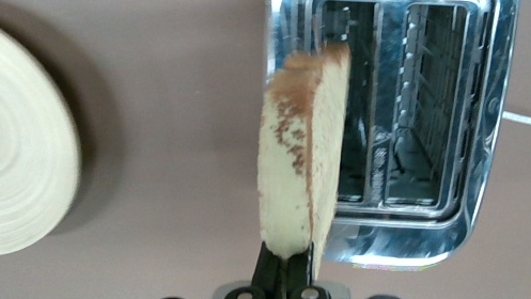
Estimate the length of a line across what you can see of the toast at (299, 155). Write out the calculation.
Real span ≈ 7.9 cm
Opposite edges: (288, 259), (310, 55)
Span in pixels = √((310 - 288)² + (259 - 55)²) = 205 px
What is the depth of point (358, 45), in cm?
27.3
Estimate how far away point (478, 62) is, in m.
0.260
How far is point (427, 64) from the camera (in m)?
0.338
